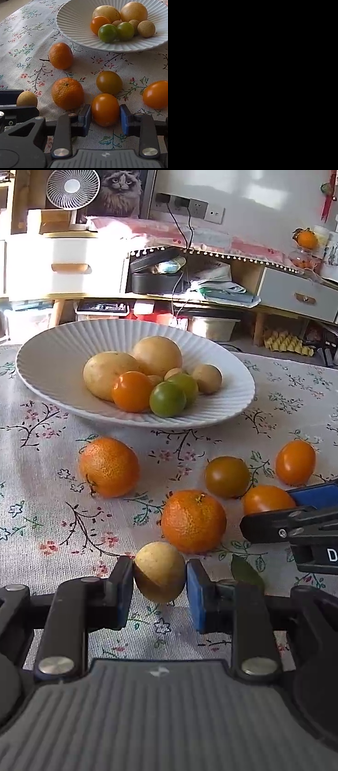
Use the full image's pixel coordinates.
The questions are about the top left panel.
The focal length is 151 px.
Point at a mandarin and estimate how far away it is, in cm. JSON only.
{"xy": [67, 93], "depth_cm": 15.6}
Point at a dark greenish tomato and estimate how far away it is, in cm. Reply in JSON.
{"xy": [109, 82], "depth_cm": 17.1}
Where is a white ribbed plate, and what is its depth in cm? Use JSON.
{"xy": [74, 25], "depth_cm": 23.9}
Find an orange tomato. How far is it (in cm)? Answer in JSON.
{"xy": [105, 109], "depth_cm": 13.0}
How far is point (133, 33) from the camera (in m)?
0.21
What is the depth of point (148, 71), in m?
0.20
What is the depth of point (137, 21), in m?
0.23
